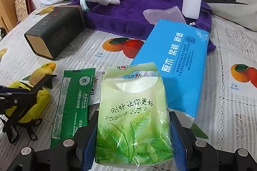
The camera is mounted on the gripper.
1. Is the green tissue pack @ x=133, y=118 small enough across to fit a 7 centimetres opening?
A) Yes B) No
A
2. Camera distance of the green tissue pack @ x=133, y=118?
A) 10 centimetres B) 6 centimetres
A
